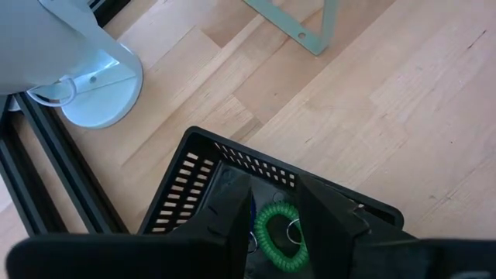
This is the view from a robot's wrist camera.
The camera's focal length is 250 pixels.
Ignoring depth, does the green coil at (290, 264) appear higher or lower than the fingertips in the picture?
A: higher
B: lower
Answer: B
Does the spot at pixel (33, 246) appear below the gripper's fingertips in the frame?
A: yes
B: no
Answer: A
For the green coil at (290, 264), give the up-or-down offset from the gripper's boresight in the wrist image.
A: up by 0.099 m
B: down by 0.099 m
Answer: B
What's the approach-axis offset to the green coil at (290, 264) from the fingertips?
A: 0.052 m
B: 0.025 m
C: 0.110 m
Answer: A
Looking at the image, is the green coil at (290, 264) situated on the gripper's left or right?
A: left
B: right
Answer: B
